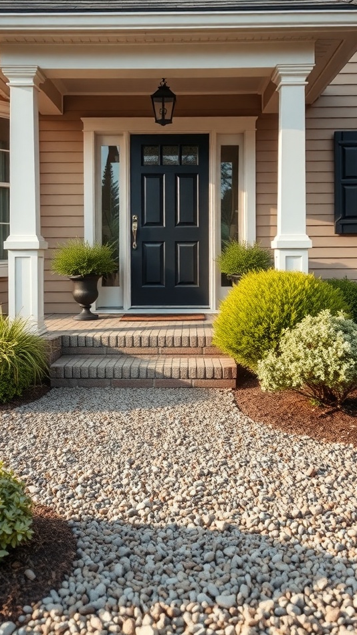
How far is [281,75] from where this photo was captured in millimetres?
4534

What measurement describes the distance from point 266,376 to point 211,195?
126 inches

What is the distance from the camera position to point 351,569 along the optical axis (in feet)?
6.05

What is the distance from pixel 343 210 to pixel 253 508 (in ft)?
14.8

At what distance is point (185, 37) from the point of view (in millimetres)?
4439

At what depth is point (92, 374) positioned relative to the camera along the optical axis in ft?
14.1

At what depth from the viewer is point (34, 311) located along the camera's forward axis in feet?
15.1

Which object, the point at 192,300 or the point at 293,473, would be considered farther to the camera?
the point at 192,300

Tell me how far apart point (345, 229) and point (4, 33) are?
4.05 metres

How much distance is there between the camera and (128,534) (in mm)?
2075

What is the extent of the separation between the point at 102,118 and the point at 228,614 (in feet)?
18.3

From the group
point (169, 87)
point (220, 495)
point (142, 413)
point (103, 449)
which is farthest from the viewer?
point (169, 87)

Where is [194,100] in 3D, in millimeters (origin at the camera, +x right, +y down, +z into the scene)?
(183, -2528, 5982)

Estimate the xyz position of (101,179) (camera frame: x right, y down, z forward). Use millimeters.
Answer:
(-933, -1664, 6210)

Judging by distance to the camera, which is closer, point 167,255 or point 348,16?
point 348,16

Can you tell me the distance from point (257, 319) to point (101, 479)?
1.82m

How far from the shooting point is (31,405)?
3835mm

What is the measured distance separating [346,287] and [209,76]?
8.01 feet

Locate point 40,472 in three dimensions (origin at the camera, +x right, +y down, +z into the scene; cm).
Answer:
(-72, 80, 267)

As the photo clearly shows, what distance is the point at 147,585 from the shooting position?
1.74 metres

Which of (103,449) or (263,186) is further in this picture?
(263,186)

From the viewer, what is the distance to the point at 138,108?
19.7 feet

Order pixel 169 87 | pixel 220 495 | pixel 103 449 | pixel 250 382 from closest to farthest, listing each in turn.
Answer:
pixel 220 495 < pixel 103 449 < pixel 250 382 < pixel 169 87
